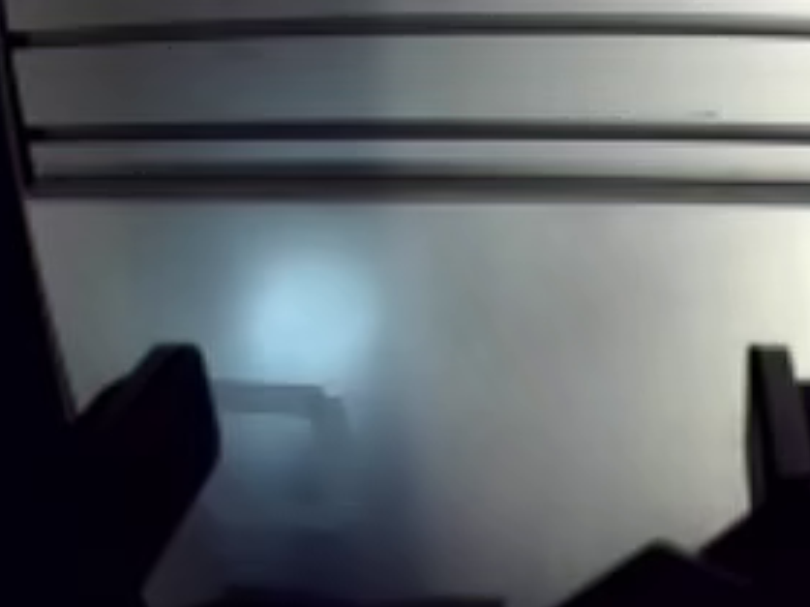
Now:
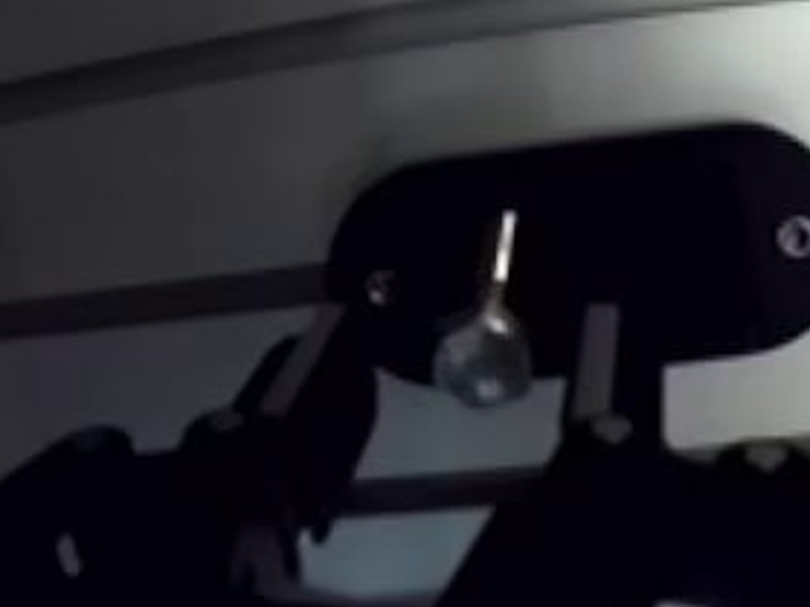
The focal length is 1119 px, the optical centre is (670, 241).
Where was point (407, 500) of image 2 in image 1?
[418, 29]
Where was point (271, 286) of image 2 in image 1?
out of view
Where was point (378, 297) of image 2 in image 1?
out of view
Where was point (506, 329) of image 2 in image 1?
out of view
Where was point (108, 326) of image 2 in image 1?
out of view
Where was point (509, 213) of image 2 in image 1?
out of view
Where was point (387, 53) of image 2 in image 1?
out of view
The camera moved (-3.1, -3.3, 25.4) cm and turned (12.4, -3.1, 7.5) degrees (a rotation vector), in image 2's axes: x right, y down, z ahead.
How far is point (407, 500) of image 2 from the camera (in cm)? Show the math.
Same point in image 1: (418, 29)
Lens distortion: too large to triangulate
Depth by eye ≈ 24.1 cm
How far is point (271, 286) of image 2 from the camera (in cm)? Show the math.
Same point in image 1: out of view, so can't triangulate
Depth by eye ≈ 23.2 cm
